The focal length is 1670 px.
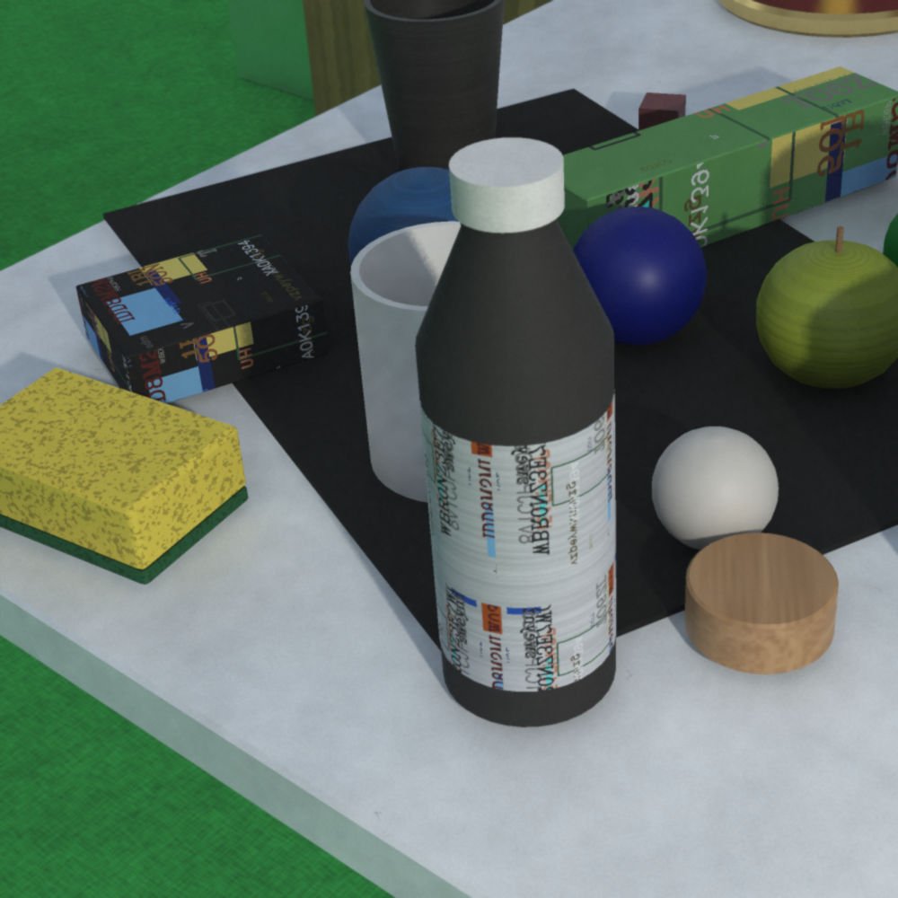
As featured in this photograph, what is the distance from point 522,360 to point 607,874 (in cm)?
14.8

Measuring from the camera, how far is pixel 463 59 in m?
0.778

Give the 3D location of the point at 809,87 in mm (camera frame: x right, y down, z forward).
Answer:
(172, -172, 793)

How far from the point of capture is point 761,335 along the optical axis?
65.0cm

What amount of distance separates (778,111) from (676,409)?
195 mm

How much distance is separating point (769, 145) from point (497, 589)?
34.6 cm

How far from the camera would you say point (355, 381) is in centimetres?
68.5

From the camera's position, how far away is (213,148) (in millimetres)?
2815

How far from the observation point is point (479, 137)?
81.1 cm

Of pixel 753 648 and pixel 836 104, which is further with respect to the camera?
pixel 836 104

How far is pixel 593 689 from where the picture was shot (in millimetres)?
515

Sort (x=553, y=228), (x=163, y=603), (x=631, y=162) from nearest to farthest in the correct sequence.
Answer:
(x=553, y=228), (x=163, y=603), (x=631, y=162)

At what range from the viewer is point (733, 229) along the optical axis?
764mm

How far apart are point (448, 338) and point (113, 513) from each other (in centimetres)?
17.7

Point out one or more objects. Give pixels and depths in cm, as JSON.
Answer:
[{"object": "box", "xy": [203, 320], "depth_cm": 67.9}, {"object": "cup", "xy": [437, 74], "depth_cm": 78.0}]

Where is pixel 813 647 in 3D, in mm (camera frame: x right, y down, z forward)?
(115, 62, 524)

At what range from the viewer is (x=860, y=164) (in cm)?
78.8

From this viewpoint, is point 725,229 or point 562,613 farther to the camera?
point 725,229
